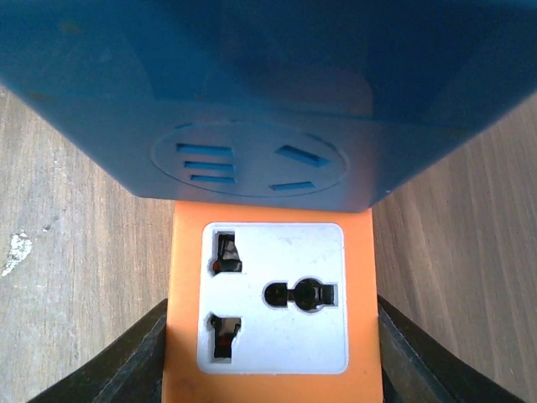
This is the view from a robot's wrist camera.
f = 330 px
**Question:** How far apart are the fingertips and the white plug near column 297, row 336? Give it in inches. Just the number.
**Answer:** 0.9

